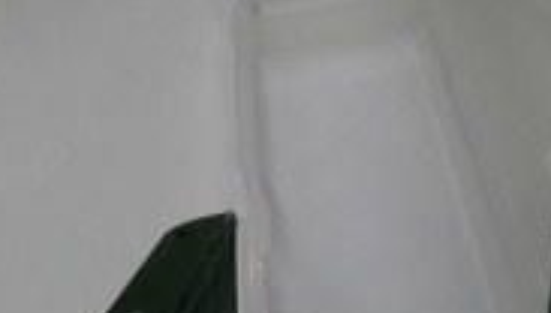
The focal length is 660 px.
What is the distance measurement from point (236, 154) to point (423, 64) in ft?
0.260

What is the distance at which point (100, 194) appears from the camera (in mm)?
240

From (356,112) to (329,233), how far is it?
5.4cm

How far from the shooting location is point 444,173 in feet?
0.705

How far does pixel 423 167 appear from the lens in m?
0.218

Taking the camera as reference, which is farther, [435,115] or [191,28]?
[191,28]

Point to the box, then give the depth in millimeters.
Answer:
(371, 227), 206 millimeters

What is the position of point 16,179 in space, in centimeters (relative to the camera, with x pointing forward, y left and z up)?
(25.4, 9.7, -0.9)

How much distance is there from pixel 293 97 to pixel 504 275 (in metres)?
0.107

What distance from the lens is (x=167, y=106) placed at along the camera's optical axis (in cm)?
26.4

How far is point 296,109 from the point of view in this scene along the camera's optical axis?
0.249 meters

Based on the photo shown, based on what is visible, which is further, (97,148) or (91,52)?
(91,52)

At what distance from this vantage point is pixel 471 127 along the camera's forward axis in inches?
8.52

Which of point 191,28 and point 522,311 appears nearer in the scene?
point 522,311

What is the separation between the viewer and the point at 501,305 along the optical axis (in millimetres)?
179

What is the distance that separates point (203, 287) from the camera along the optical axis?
8.4 centimetres

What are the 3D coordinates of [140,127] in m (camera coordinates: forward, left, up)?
(0.259, 0.052, 0.010)
